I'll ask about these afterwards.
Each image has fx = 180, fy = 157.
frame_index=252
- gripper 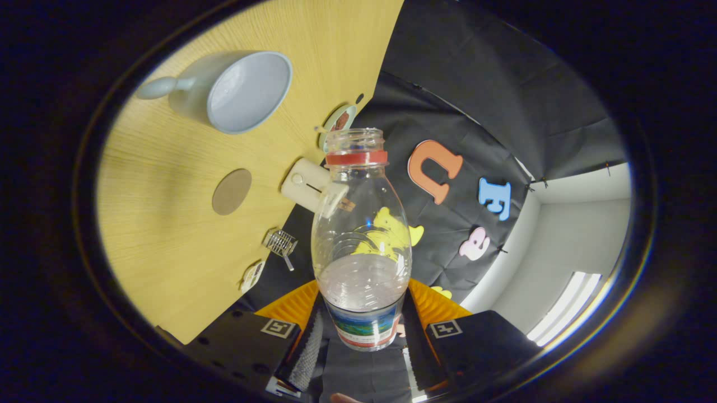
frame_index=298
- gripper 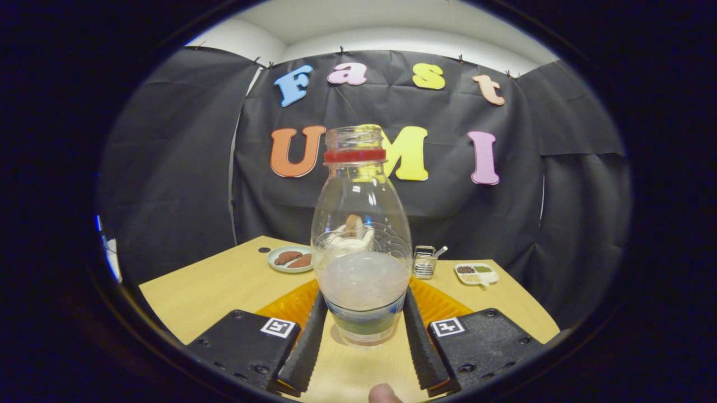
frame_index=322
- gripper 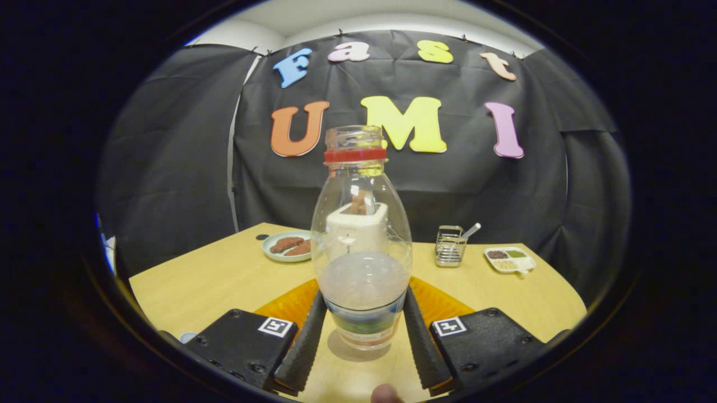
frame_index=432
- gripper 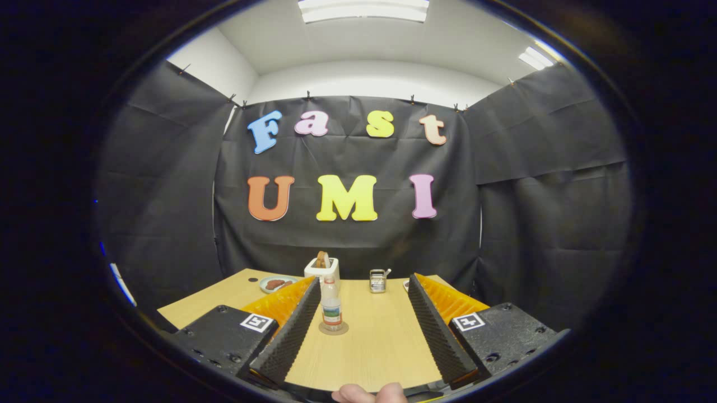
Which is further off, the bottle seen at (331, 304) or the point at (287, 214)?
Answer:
The point at (287, 214).
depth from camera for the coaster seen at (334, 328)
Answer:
Roughly 45.7 centimetres.
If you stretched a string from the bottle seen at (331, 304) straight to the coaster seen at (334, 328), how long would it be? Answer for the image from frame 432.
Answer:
Roughly 12.2 centimetres.
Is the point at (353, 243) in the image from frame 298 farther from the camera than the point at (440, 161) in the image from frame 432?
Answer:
No.
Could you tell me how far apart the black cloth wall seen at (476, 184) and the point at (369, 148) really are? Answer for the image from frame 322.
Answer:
Roughly 67.4 centimetres.
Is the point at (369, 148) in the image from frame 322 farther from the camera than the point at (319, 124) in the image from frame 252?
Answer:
No.
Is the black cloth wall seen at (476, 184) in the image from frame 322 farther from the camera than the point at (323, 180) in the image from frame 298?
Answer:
No.
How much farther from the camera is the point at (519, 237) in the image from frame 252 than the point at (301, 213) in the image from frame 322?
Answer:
43.4 centimetres.
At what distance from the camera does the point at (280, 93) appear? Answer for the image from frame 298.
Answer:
Roughly 90.0 centimetres.
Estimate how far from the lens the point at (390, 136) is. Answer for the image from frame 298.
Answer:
Roughly 80.3 centimetres.
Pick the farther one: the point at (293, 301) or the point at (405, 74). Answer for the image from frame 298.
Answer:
The point at (405, 74).
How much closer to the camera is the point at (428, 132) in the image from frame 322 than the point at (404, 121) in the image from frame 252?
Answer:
22.2 centimetres.
